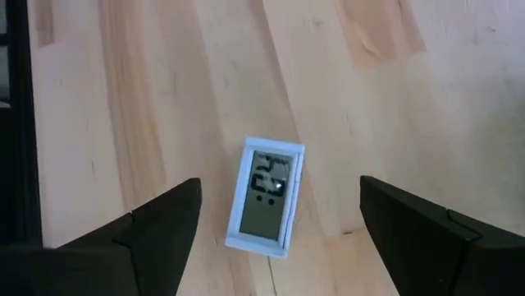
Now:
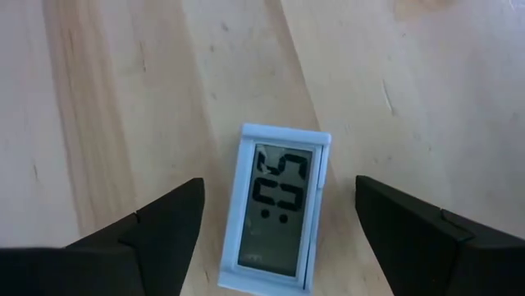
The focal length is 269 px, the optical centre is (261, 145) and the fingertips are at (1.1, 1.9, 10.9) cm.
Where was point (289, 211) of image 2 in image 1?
[275, 196]
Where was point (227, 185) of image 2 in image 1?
[233, 178]
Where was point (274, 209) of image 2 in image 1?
[265, 195]
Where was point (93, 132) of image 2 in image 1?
[136, 138]
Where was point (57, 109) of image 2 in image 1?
[111, 120]
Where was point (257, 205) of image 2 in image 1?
[253, 192]
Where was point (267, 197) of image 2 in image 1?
[260, 187]
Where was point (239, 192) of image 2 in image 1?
[241, 183]
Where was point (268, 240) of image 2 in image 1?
[260, 216]
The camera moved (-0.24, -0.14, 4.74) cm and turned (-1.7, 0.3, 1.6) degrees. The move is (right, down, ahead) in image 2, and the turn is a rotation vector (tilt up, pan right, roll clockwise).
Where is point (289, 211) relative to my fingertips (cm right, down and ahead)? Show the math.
Same point in image 1: (275, 196)
Lens distortion: small
Without the rotation = (275, 196) rotated by (1.7, -0.3, -1.6) degrees = (275, 187)
Parallax in y = 187 - 211 = -24 px
Pixels from centre = 187 - 145 = 42 px
Depth = (focal length × move down - pixels from centre × move ahead) / parallax = (269 × (-0.14) - 42 × 4.74) / (-24) = (-37.66 - 199.08) / (-24) = -236.74 / (-24) = 9.9 cm
Right of the camera = (x - centre x) × depth / focal length = (289 - 261) × 9.9 / 269 = 1.0 cm
Down from the camera = (y - centre y) × depth / focal length = (211 - 145) × 9.9 / 269 = 2.4 cm
From the fingertips = (right, down, depth) - fingertips = (1.0, 2.4, 9.9) - (1.1, 1.9, 10.9) = (-0.1, 0.5, -1.0) cm
Would the fingertips close on that exact spot? yes
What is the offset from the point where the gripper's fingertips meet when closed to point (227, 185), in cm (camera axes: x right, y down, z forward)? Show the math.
Same point in image 1: (233, 178)
Lens distortion: small
Without the rotation = (233, 178) rotated by (1.7, -0.3, -1.6) degrees = (232, 171)
Parallax in y = 171 - 185 = -14 px
Pixels from centre = 171 - 145 = 26 px
Depth = (focal length × move down - pixels from centre × move ahead) / parallax = (269 × (-0.14) - 26 × 4.74) / (-14) = (-37.66 - 123.24) / (-14) = -160.9 / (-14) = 11.5 cm
Right of the camera = (x - centre x) × depth / focal length = (227 - 261) × 11.5 / 269 = -1.5 cm
Down from the camera = (y - centre y) × depth / focal length = (185 - 145) × 11.5 / 269 = 1.7 cm
From the fingertips = (right, down, depth) - fingertips = (-1.5, 1.7, 11.5) - (1.1, 1.9, 10.9) = (-2.6, -0.2, 0.6) cm
Would the fingertips close on that exact spot? maybe
